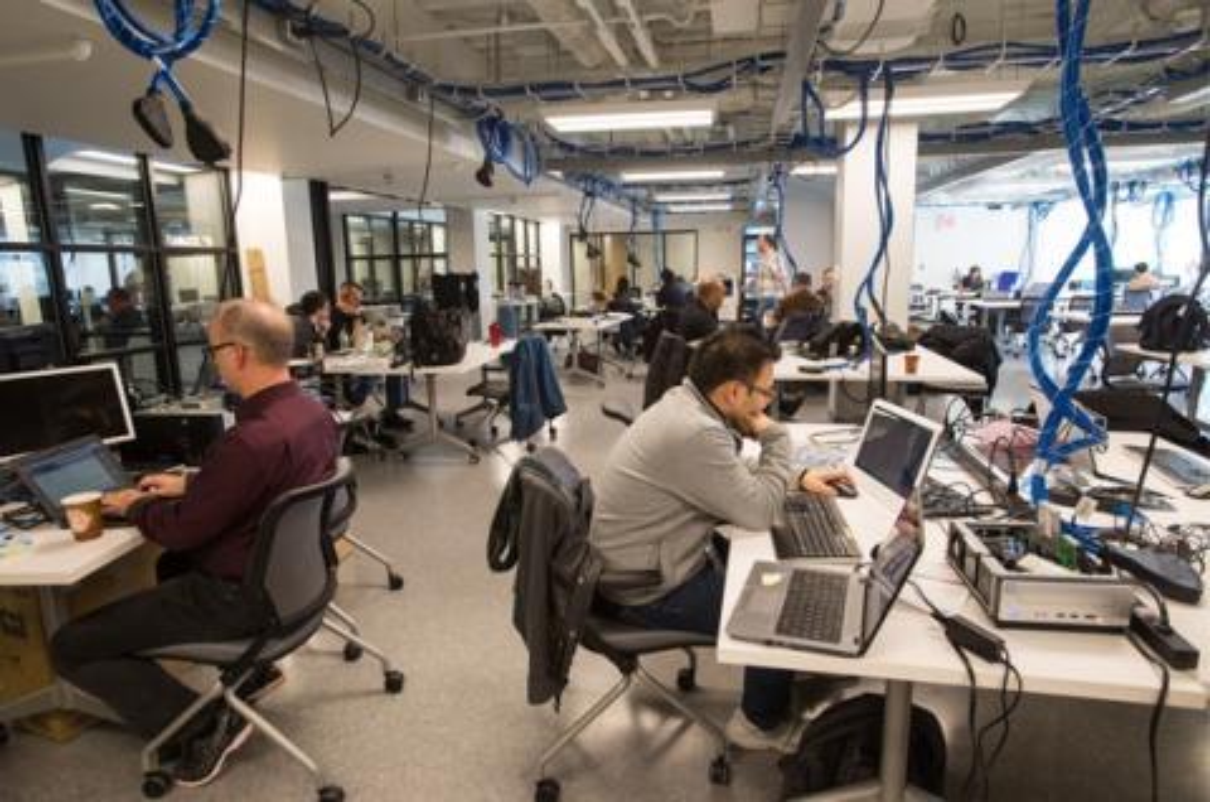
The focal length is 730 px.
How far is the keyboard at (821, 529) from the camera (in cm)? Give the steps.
Edges: (771, 537), (854, 537)
Actual span ≈ 21.2 cm
Span in the image = 854 - 771 = 83 px
Depth = focal length · actual span / span in the image = 730 · 21.2 / 83 = 186.5 cm
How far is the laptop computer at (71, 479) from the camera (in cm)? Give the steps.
Edges: (33, 496), (109, 446)
Actual span ≈ 26.7 cm
Span in the image = √((109 - 33)² + (496 - 446)²) = 91 px
Depth = focal length · actual span / span in the image = 730 · 26.7 / 91 = 214.2 cm
